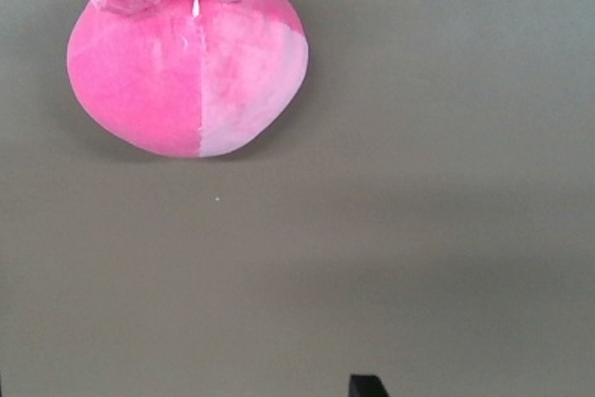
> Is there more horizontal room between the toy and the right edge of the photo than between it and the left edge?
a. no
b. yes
b.
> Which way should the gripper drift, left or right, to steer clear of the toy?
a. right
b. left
a.
